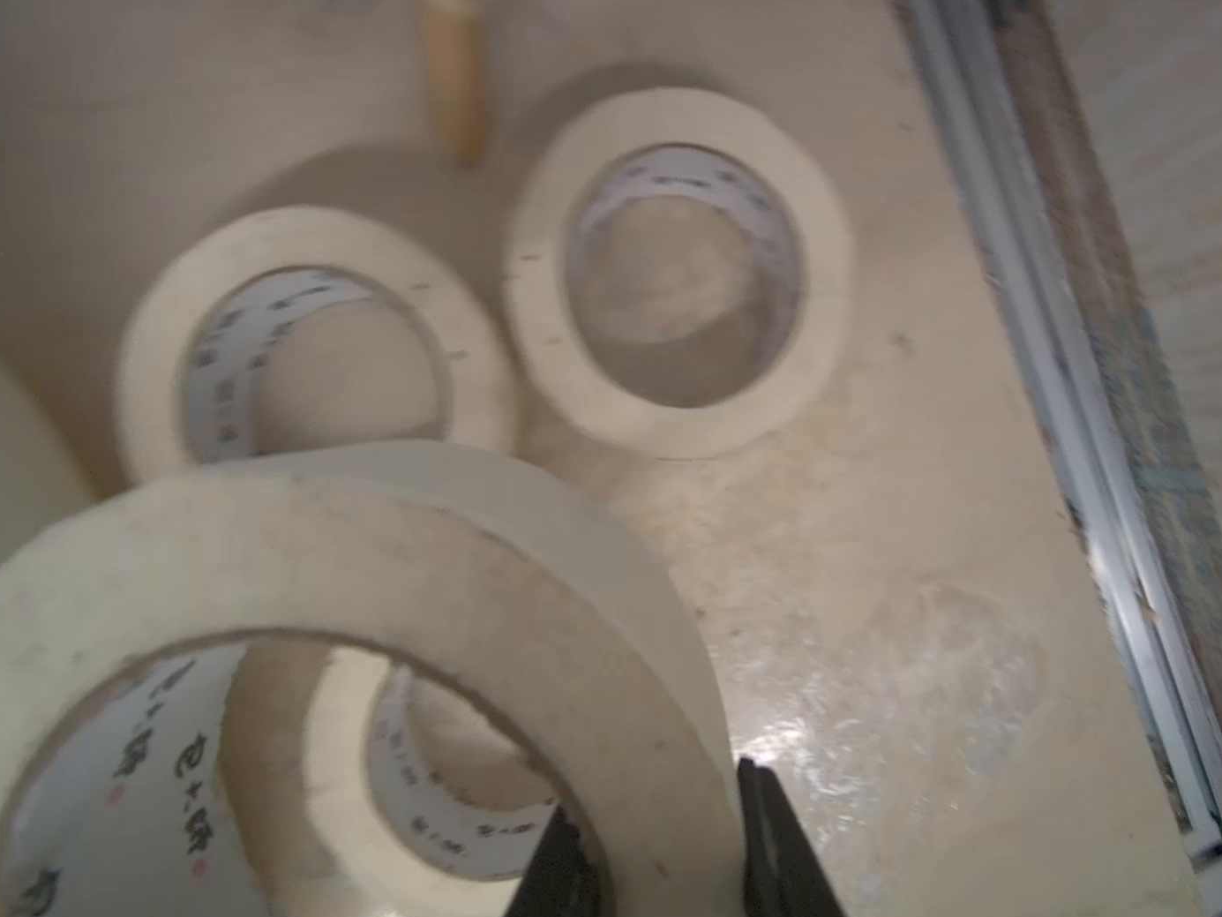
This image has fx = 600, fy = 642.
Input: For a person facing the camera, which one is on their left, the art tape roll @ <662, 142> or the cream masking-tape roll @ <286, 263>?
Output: the art tape roll
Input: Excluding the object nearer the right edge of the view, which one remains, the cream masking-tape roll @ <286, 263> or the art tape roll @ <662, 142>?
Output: the cream masking-tape roll
